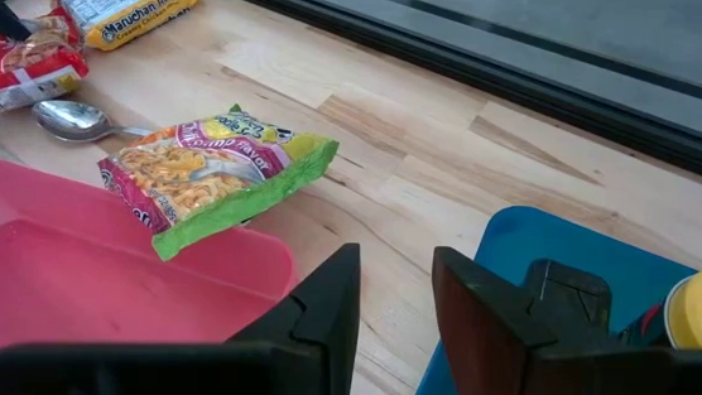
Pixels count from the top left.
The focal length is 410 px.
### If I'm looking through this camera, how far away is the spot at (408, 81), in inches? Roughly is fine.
14 in

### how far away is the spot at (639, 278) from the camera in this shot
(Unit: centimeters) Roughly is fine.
18 cm

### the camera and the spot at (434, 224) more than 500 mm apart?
nope

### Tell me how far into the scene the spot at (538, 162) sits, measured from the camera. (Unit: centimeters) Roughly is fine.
30 cm

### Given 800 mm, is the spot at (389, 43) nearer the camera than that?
yep

